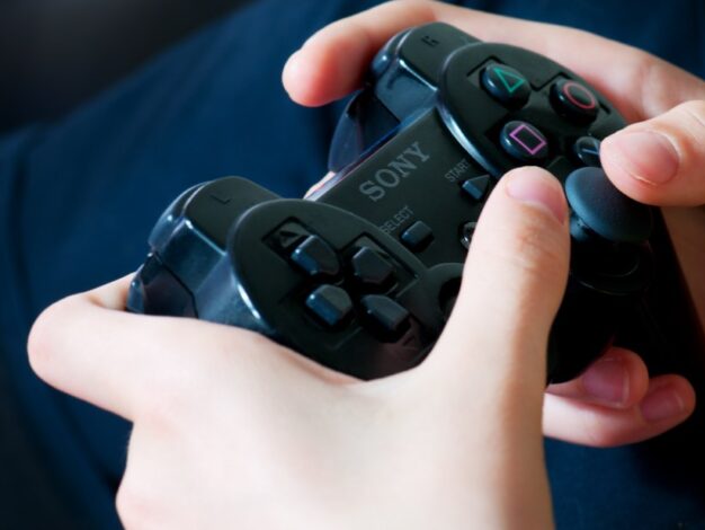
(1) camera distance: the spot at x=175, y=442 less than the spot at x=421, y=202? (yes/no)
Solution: Yes
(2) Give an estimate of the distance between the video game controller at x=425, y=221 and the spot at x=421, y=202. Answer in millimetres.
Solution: 6 millimeters
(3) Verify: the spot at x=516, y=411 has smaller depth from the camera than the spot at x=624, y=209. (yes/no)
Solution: Yes
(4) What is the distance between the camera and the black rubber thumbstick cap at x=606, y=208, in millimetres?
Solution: Somewhere near 328 millimeters.
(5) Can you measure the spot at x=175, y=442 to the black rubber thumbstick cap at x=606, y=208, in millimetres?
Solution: approx 110 millimeters
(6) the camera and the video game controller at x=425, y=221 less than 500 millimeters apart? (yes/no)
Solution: Yes
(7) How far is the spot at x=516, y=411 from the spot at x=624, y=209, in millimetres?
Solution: Best guess: 81 millimeters.
